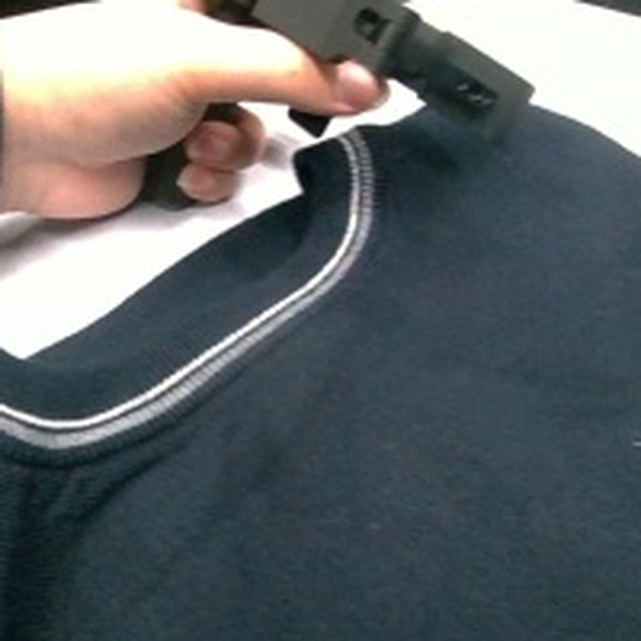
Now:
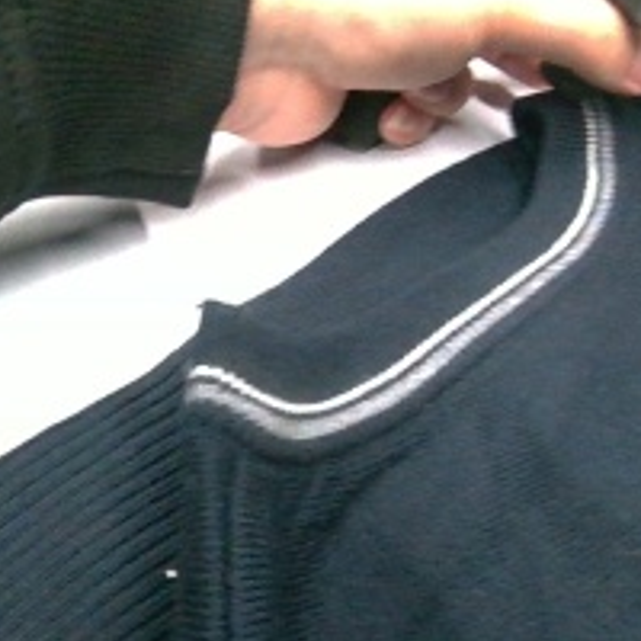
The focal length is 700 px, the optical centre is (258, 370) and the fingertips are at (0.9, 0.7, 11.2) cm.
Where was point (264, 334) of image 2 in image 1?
[25, 366]
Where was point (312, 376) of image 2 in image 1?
[71, 398]
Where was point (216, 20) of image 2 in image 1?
out of view
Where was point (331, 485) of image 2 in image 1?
[87, 485]
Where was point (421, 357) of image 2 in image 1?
[179, 380]
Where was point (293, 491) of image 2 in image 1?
[49, 490]
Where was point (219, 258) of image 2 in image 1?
[26, 310]
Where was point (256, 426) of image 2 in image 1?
[6, 435]
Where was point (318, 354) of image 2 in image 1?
[79, 380]
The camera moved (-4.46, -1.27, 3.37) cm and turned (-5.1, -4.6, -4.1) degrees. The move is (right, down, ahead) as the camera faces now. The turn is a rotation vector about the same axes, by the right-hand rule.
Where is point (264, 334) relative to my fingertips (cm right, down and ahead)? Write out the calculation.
Same point in image 1: (25, 366)
Lens distortion: small
With the camera's turn undone = (25, 366) rotated by (5.1, 4.6, 4.1) degrees = (88, 290)
Parallax in x = 88 - 264 = -176 px
Pixels from centre = 88 - 258 = -170 px
Depth = (focal length · move right - pixels from centre · move ahead) / parallax = (700 · (-4.46) - (-170) · 3.37) / (-176) = (-3122 - (-572.9)) / (-176) = -2549.1 / (-176) = 14.5 cm
Right of the camera = (x - centre x) · depth / focal length = (264 - 258) · 14.5 / 700 = 0.1 cm
Down from the camera = (y - centre y) · depth / focal length = (334 - 370) · 14.5 / 700 = -0.7 cm
From the fingertips = (right, down, depth) - fingertips = (0.1, -0.7, 14.5) - (0.9, 0.7, 11.2) = (-0.8, -1.4, 3.3) cm
Would closing now pinch that exact spot? no
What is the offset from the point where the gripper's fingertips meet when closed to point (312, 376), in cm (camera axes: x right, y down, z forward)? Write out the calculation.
Same point in image 1: (71, 398)
Lens distortion: small
With the camera's turn undone = (71, 398) rotated by (5.1, 4.6, 4.1) degrees = (131, 324)
Parallax in x = 131 - 312 = -181 px
Pixels from centre = 131 - 258 = -127 px
Depth = (focal length · move right - pixels from centre · move ahead) / parallax = (700 · (-4.46) - (-127) · 3.37) / (-181) = (-3122 - (-427.99)) / (-181) = -2694.01 / (-181) = 14.9 cm
Right of the camera = (x - centre x) · depth / focal length = (312 - 258) · 14.9 / 700 = 1.1 cm
Down from the camera = (y - centre y) · depth / focal length = (376 - 370) · 14.9 / 700 = 0.1 cm
From the fingertips = (right, down, depth) - fingertips = (1.1, 0.1, 14.9) - (0.9, 0.7, 11.2) = (0.2, -0.6, 3.7) cm
Would closing now pinch that exact spot? no
